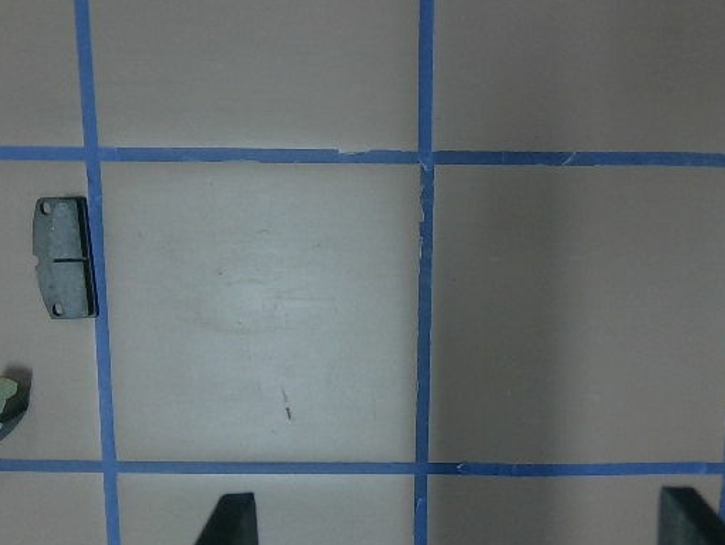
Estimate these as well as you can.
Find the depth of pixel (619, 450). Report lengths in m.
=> 0.503 m
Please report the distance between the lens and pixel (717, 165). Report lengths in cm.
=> 46.4 cm
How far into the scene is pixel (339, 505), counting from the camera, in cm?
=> 52.2 cm
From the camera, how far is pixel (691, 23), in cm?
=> 44.9 cm
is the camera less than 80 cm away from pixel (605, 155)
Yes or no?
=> yes
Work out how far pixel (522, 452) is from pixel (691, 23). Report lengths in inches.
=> 13.3 in
